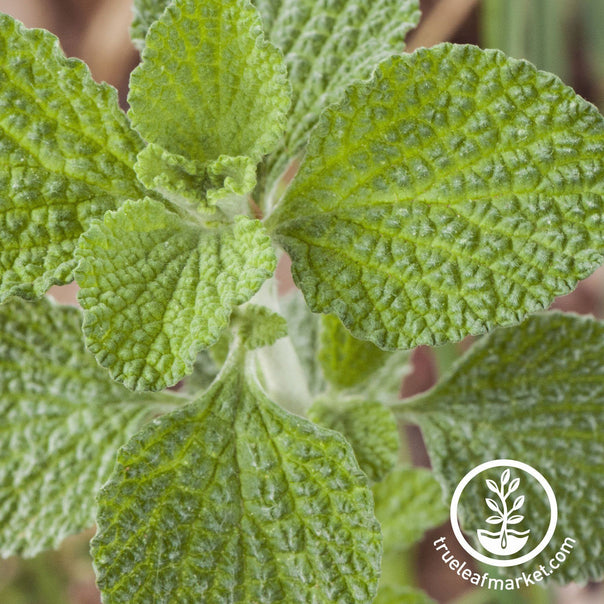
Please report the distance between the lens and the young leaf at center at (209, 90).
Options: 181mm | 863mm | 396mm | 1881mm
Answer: 181mm
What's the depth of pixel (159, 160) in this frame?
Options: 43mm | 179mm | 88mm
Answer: 179mm
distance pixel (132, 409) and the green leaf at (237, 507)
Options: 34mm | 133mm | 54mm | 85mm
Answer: 34mm
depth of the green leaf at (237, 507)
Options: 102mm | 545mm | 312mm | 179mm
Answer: 179mm
